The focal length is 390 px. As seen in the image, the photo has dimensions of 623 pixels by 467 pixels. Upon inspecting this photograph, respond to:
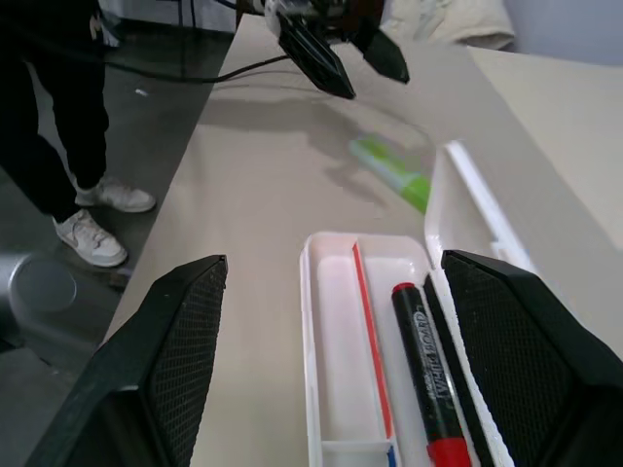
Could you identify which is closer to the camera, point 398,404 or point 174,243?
point 398,404

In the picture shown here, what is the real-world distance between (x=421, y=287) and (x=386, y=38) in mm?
219

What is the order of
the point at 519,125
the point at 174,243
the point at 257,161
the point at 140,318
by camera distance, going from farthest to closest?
the point at 519,125
the point at 257,161
the point at 174,243
the point at 140,318

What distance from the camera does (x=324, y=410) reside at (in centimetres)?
20.9

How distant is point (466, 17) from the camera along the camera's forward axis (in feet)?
3.416

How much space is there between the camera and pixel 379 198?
33.2 cm

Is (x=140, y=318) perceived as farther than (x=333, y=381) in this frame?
No

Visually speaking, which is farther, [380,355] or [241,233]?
[241,233]

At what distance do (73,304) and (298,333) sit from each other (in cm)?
26.6

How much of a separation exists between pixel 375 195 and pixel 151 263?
190mm

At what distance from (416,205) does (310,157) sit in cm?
10.7

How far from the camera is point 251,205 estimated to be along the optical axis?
306mm

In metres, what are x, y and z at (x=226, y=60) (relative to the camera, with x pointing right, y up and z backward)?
(-0.098, 0.213, -0.472)

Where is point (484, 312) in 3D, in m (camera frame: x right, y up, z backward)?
(0.039, -0.017, -0.082)

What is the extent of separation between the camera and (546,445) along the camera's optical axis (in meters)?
0.062

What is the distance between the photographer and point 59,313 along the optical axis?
36.6 cm

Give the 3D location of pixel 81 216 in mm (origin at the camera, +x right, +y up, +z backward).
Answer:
(-678, 51, -1154)

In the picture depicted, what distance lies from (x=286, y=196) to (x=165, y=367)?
0.263m

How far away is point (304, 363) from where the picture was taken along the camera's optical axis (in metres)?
0.219

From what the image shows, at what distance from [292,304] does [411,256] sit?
0.096m

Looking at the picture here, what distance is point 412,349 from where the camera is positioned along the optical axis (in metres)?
0.214

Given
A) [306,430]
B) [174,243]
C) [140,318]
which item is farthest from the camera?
[174,243]

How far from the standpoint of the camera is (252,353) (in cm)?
22.1
